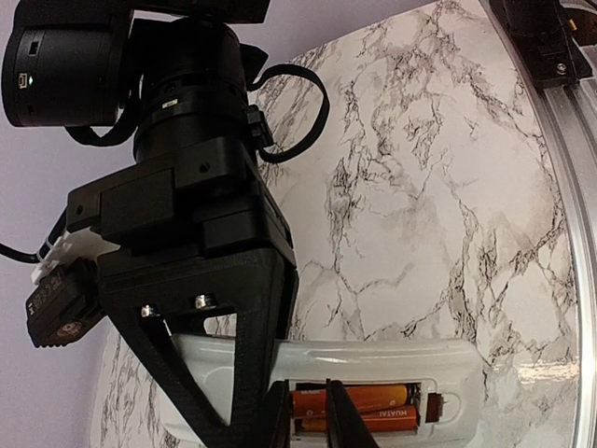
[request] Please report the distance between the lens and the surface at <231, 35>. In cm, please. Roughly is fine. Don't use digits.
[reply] fourteen centimetres
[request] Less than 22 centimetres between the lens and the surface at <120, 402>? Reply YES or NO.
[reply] NO
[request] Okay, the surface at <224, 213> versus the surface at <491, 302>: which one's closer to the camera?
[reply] the surface at <224, 213>
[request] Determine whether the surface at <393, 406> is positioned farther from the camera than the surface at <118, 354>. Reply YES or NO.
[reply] NO
